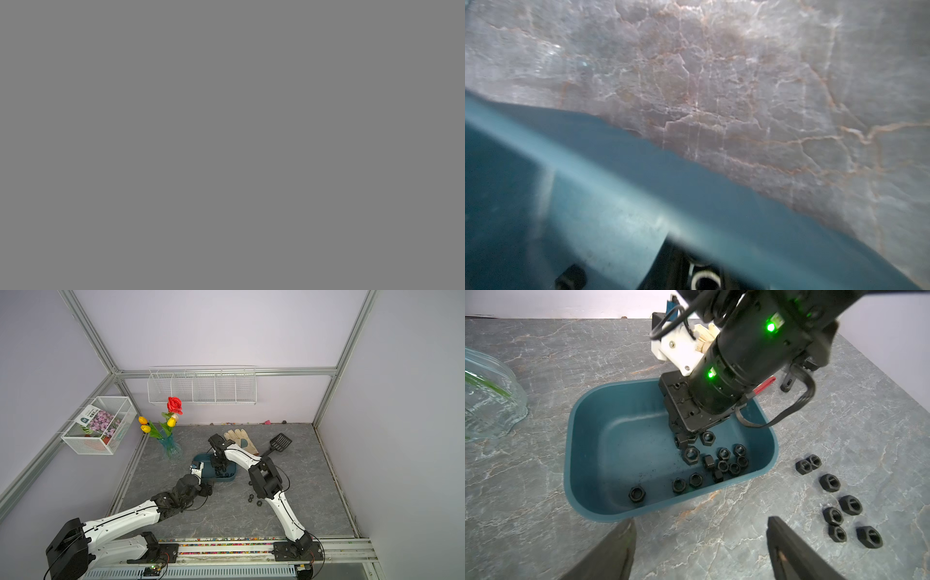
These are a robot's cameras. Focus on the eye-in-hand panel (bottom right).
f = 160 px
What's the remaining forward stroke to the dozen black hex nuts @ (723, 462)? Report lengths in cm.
14.1

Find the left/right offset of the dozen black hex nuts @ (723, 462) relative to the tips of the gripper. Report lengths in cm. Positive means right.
3.7

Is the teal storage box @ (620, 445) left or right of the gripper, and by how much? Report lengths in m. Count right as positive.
-0.117

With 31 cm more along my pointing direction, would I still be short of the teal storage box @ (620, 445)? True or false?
False.

